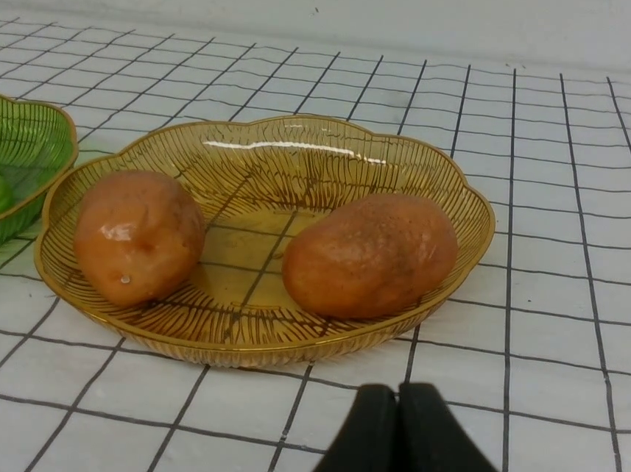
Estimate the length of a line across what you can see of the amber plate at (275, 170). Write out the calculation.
True span ≈ 24.4 cm
Opposite edges: (34, 257), (494, 226)
Span in pixels = sqrt((494 - 34)^2 + (257 - 226)^2) = 461 px
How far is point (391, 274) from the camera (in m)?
0.329
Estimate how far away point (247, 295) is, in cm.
37.9
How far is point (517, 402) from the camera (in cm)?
32.2
